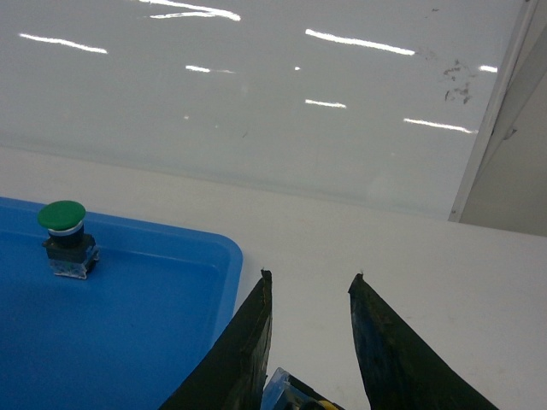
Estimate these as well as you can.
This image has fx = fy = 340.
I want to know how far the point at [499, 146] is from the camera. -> 54.0 cm
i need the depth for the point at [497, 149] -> 54.3 cm
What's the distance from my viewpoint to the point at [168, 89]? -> 49.5 cm
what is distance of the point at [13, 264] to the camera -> 34.0 cm
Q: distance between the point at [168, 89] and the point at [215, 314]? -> 34.3 cm
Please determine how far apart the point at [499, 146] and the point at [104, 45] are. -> 60.7 cm
